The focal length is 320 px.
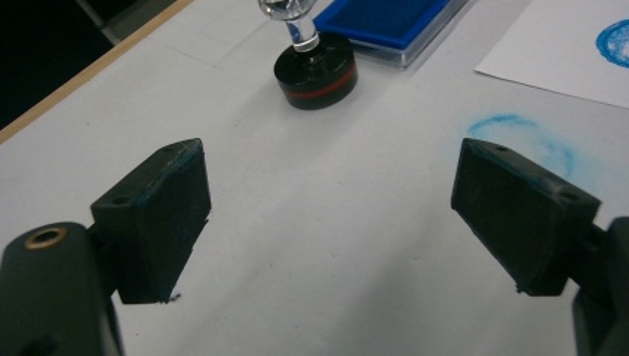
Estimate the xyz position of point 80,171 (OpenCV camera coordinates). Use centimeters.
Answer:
(-18.1, -0.5, 24.9)

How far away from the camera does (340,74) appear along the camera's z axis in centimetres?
19.5

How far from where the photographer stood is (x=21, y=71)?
1.31m

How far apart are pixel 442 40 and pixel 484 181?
0.509 ft

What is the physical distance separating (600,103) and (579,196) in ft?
0.40

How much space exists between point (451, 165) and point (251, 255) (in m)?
0.11

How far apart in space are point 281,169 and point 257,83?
0.304 feet

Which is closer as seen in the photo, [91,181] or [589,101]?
[589,101]

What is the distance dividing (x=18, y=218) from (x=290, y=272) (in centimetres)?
22.6

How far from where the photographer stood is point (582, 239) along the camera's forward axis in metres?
0.07

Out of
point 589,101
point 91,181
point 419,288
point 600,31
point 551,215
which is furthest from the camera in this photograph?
point 91,181

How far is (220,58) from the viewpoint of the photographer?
0.29m

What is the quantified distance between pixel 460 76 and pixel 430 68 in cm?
1.9

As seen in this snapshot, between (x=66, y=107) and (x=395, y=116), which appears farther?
(x=66, y=107)

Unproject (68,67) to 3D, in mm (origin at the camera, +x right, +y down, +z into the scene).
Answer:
(-1061, -479, 1382)

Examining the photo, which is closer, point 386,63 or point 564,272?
point 564,272

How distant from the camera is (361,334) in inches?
4.94

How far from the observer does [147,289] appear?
7.2 centimetres

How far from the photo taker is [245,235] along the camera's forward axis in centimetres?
16.9

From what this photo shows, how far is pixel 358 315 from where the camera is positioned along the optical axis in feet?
0.43

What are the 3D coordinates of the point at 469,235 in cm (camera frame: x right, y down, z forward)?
(6.6, 2.4, 13.5)

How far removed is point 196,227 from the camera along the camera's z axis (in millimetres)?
94

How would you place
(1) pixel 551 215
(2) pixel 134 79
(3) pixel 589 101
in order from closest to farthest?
(1) pixel 551 215
(3) pixel 589 101
(2) pixel 134 79
